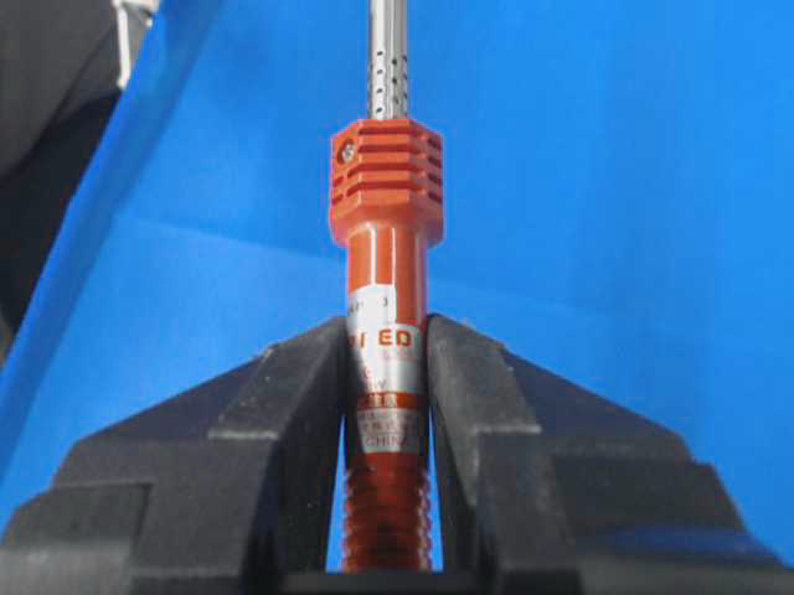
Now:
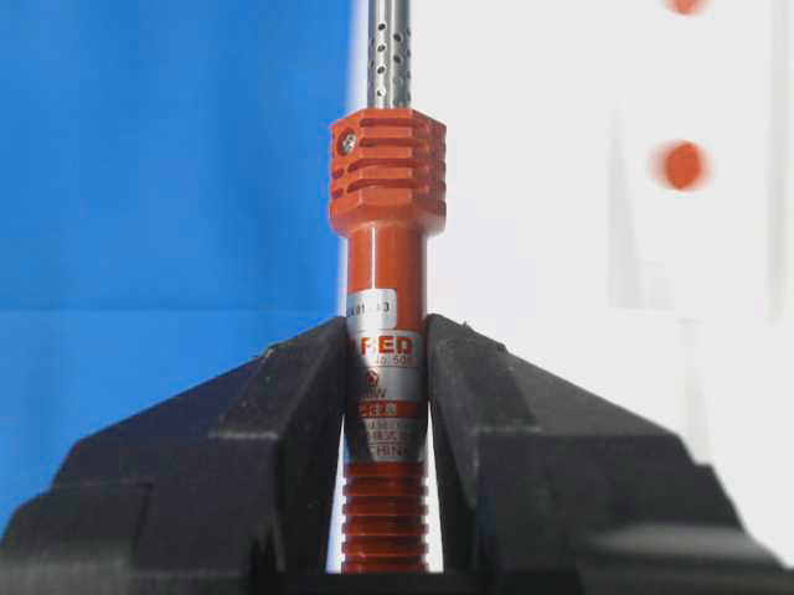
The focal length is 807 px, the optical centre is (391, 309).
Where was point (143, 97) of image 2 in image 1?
[689, 64]
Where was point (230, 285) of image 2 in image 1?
[780, 282]
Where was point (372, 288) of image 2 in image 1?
moved
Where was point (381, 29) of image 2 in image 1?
moved
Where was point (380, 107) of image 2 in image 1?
moved
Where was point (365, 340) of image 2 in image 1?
moved
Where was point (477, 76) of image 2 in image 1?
out of view
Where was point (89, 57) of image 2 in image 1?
[630, 18]
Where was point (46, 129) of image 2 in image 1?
[568, 82]
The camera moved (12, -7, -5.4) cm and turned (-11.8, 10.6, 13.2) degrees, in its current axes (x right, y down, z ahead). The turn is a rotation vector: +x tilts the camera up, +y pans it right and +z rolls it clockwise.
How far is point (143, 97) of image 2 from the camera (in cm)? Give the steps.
In image 1: (689, 64)
Lens distortion: small
With the camera's turn undone = (689, 64) rotated by (11.8, -10.6, -13.2) degrees = (464, -165)
Parallax in x = 464 - 143 = 321 px
Pixels from centre = 464 - 391 = 73 px
Depth = (focal length · move right - pixels from centre · move ahead) / parallax = (807 · 12 - 73 · (-5.4)) / 321 = (9684 - (-394.2)) / 321 = 10078.2 / 321 = 31.4 cm
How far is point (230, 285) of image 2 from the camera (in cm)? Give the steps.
In image 1: (780, 282)
Lens distortion: small
With the camera's turn undone = (780, 282) rotated by (11.8, -10.6, -13.2) degrees = (587, 51)
Parallax in x = 587 - 230 = 357 px
Pixels from centre = 587 - 391 = 196 px
Depth = (focal length · move right - pixels from centre · move ahead) / parallax = (807 · 12 - 196 · (-5.4)) / 357 = (9684 - (-1058.4)) / 357 = 10742.4 / 357 = 30.1 cm
